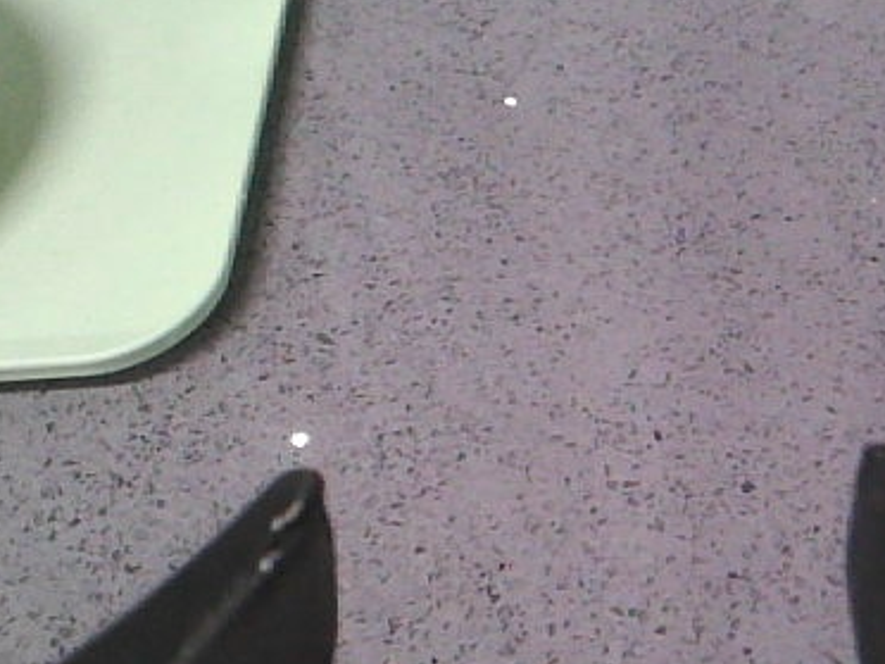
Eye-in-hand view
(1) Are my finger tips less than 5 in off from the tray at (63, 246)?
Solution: no
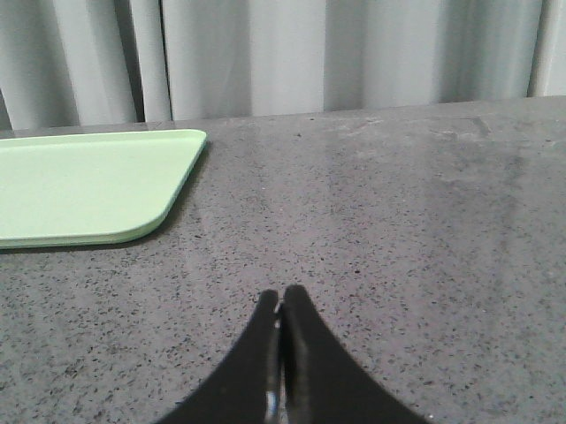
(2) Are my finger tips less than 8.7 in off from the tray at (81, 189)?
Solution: no
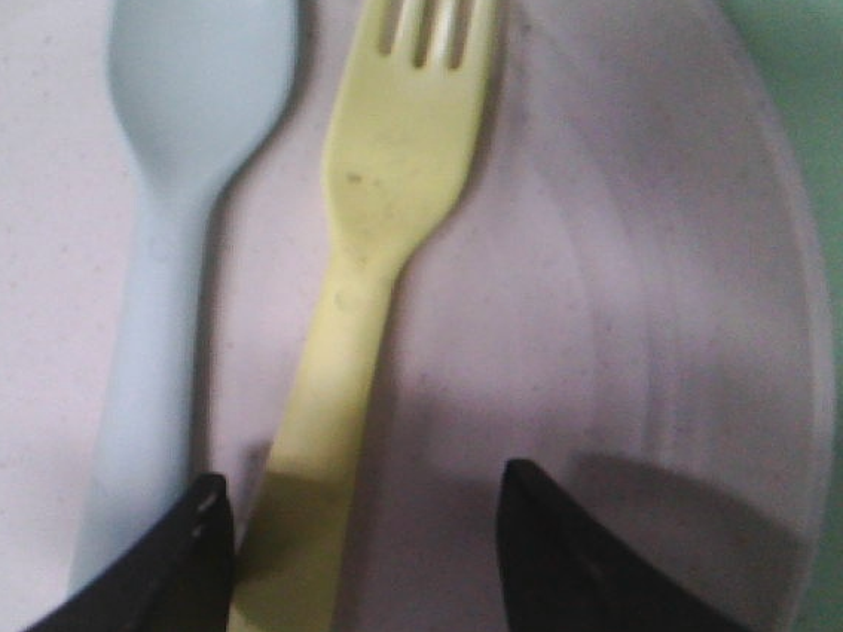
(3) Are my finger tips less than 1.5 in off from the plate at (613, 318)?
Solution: no
